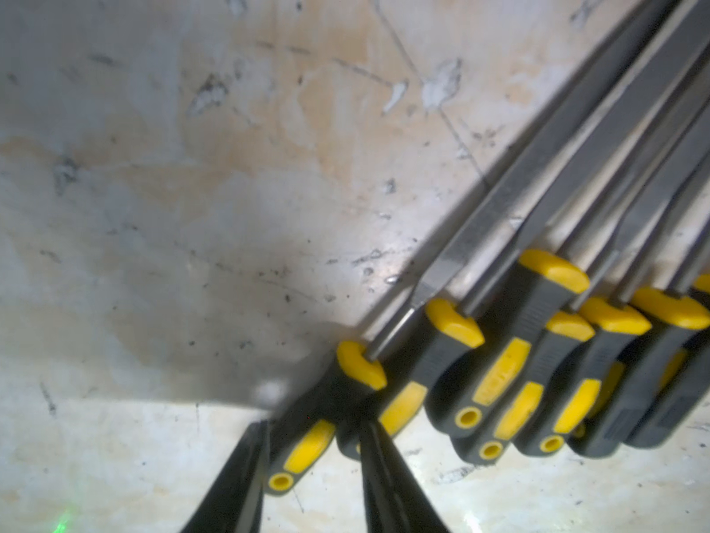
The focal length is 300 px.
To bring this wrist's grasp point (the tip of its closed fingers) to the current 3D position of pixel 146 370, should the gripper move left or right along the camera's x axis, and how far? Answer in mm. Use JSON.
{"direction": "left", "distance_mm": 53}

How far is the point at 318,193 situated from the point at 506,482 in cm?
15.3

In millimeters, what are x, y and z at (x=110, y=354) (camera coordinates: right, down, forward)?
(-72, 24, 80)

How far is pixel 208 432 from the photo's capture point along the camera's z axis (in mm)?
100

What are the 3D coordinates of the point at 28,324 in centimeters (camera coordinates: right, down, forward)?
(-9.0, 1.5, 7.1)

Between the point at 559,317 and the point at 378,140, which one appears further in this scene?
the point at 559,317

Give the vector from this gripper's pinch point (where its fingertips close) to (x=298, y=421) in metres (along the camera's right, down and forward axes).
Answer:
(-0.007, -0.004, 0.000)

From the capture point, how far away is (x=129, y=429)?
0.093m

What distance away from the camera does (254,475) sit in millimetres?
67

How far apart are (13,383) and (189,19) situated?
108 mm

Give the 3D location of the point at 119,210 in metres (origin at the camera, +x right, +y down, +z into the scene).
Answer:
(-0.056, -0.012, 0.064)

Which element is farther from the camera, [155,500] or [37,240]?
[155,500]

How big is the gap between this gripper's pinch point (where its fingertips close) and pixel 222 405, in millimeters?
34

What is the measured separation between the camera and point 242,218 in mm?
71

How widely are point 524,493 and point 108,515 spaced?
18.7 centimetres

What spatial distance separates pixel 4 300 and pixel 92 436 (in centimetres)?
5.3

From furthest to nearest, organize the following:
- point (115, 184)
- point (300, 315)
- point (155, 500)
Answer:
point (155, 500), point (300, 315), point (115, 184)

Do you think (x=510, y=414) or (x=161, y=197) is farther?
(x=510, y=414)

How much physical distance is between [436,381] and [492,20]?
88mm

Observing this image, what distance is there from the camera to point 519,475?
0.477 ft

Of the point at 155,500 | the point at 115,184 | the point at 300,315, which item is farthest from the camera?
the point at 155,500

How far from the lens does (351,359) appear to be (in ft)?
0.293

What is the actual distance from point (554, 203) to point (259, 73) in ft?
0.260

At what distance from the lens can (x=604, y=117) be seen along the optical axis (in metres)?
0.077

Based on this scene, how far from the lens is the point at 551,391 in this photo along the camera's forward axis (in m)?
0.106

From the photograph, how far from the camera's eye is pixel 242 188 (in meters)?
0.068

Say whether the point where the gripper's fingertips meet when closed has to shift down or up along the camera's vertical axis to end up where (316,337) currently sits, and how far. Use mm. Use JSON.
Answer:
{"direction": "up", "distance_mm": 30}
